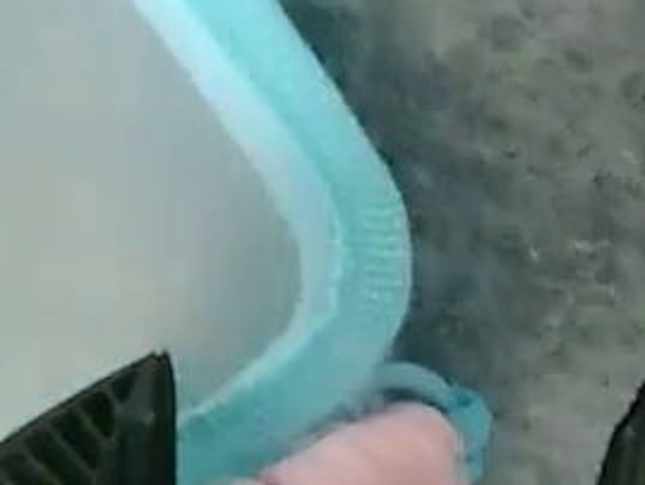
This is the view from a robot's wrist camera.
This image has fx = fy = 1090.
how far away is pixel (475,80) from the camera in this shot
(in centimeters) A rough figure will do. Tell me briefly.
Pixel (475,80) lies at roughly 17 cm from the camera.
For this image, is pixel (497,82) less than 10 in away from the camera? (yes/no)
yes
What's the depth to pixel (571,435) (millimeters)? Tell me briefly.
The camera sees pixel (571,435) at a depth of 176 mm.
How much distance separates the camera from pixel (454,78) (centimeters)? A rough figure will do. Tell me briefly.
The range from the camera to pixel (454,78) is 17 cm.
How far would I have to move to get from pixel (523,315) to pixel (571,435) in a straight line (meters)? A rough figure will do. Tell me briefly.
Going straight from pixel (523,315) to pixel (571,435) covers 0.02 m.
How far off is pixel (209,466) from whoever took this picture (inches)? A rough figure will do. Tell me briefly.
Measured from the camera, pixel (209,466) is 6 in away.
